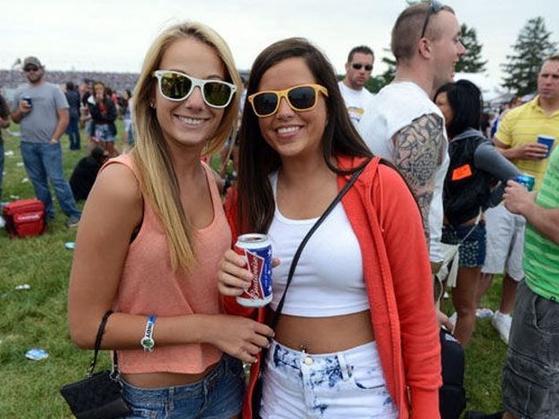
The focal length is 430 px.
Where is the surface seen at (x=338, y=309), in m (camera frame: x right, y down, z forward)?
(0.21, 0.35, 1.49)

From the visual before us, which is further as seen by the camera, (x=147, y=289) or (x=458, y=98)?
(x=458, y=98)

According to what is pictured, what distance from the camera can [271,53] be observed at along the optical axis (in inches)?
60.6

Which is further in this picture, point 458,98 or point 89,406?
point 458,98

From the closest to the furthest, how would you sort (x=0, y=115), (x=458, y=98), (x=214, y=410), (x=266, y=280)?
(x=266, y=280), (x=214, y=410), (x=458, y=98), (x=0, y=115)

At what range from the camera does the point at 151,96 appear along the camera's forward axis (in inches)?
62.5

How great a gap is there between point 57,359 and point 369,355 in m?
3.20

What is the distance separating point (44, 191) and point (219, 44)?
6.38 meters

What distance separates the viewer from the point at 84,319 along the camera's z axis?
1415 mm

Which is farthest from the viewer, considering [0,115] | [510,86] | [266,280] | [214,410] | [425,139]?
[510,86]

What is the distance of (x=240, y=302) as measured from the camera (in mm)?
1373

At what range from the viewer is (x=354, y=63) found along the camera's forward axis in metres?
5.97

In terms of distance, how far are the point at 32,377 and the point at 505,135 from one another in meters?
4.79

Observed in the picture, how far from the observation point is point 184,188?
161 cm

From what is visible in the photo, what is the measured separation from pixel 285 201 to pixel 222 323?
50 centimetres

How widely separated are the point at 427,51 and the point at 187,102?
5.21 ft

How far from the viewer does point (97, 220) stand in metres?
1.32

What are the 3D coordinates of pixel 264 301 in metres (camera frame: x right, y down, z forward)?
(-0.05, 0.29, 1.36)

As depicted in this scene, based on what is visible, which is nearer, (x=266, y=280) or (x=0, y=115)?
(x=266, y=280)

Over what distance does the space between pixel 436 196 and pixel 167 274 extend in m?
1.58

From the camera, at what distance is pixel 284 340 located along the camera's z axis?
157cm

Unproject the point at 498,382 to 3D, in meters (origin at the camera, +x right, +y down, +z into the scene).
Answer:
(1.82, 1.44, 3.57)

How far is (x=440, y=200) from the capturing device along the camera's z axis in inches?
95.2
